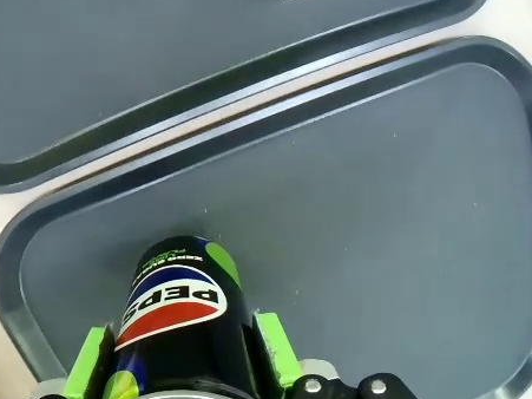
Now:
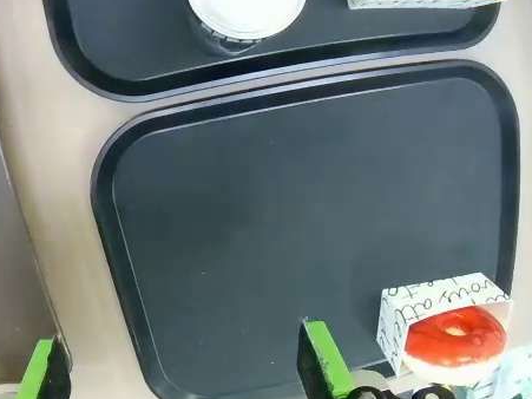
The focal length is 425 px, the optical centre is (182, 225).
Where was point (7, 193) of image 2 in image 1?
out of view
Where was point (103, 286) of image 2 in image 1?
hidden
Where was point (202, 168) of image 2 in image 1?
[122, 257]
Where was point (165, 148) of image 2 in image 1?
[71, 239]
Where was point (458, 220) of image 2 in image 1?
[486, 257]
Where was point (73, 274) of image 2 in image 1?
[13, 388]
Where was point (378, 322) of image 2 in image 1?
hidden
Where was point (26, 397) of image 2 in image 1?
on the gripper
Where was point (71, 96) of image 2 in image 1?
out of view
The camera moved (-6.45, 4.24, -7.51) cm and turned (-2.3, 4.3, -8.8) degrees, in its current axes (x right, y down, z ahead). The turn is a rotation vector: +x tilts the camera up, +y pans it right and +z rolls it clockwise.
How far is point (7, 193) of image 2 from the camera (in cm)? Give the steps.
Same point in image 1: out of view, so can't triangulate
Depth by eye: about 30.9 cm
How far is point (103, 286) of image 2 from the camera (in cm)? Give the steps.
Same point in image 1: hidden, so can't triangulate
Depth by eye: about 33.6 cm
